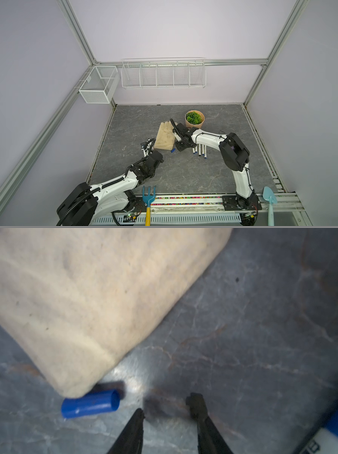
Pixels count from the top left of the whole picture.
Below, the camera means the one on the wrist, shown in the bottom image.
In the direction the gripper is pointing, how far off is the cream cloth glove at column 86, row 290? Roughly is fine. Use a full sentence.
For the fingertips to be even with the cream cloth glove at column 86, row 290, the arm must advance 23 mm.
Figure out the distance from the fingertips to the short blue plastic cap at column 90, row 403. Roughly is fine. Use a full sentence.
The short blue plastic cap at column 90, row 403 is located 51 mm from the end effector's fingertips.
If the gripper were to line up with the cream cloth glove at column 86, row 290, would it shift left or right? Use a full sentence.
Relative to the end effector, the cream cloth glove at column 86, row 290 falls on the left.
